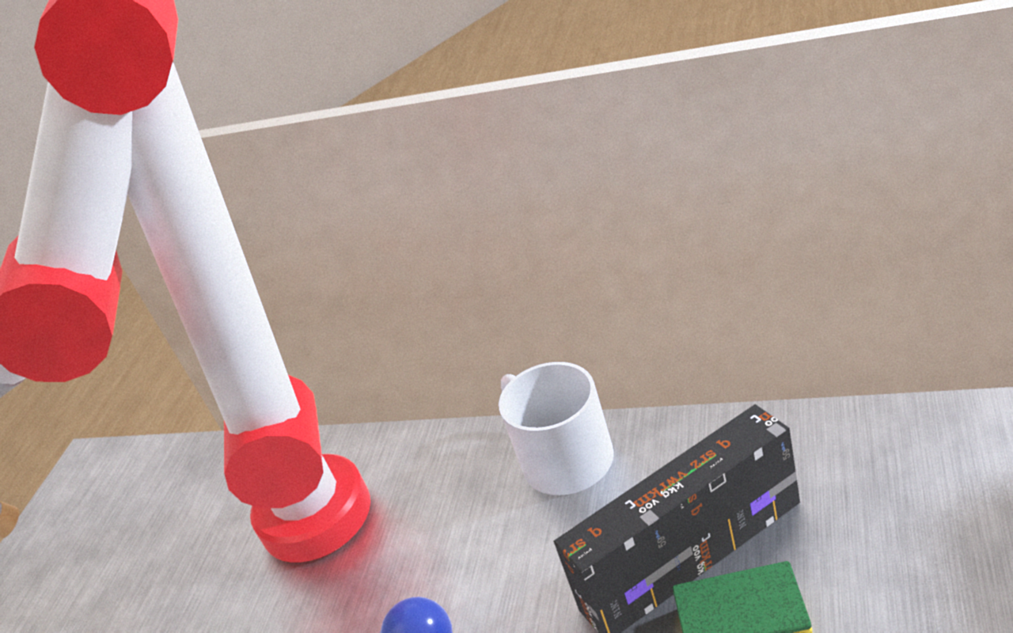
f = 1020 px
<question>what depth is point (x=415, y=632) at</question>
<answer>around 77.7 cm</answer>
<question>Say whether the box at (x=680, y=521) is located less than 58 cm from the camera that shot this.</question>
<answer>no</answer>
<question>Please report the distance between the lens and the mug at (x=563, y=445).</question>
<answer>around 87.9 cm</answer>
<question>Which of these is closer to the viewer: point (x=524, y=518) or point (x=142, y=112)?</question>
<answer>point (x=142, y=112)</answer>
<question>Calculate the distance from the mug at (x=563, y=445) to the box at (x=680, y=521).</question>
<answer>around 14.5 cm</answer>
